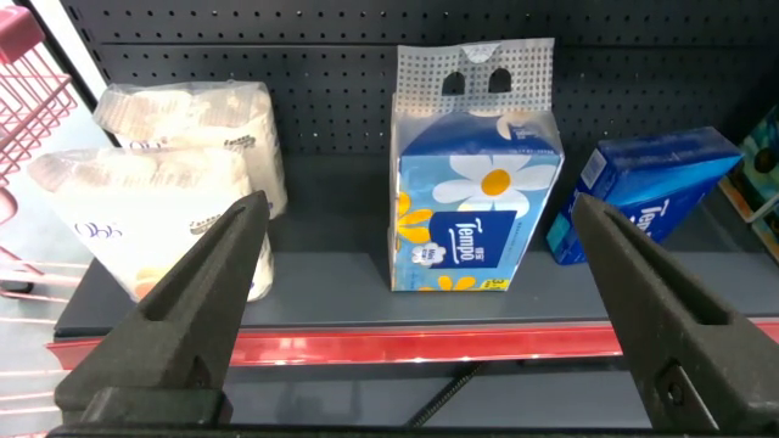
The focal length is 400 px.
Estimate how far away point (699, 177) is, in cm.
41.0
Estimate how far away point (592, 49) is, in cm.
52.0
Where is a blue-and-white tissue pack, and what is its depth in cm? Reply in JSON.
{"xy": [477, 150], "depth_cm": 31.6}
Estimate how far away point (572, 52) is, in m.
0.522
